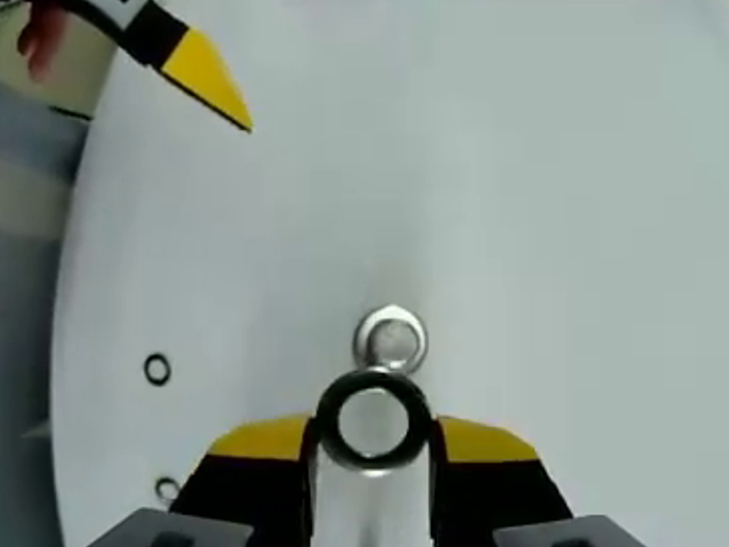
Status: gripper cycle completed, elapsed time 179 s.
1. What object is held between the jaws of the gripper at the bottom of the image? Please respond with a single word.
Ring
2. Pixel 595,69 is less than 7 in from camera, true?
No
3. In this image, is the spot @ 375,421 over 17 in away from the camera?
No
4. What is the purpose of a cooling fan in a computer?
A cooling fan moves air through the computer to carry heat away from its components.
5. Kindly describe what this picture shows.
A gripper with yellow-tipped jaws holds a dark ring above a white surface, on which a round metallic piece and two small rings rest, while part of another yellow-tipped gripper is visible at the upper left.
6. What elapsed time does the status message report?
The reported elapsed time is 179 s.
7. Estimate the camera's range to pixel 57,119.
Approximately 9.1 in
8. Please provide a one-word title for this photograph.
Rings
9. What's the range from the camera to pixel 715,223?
Approximately 8.9 in
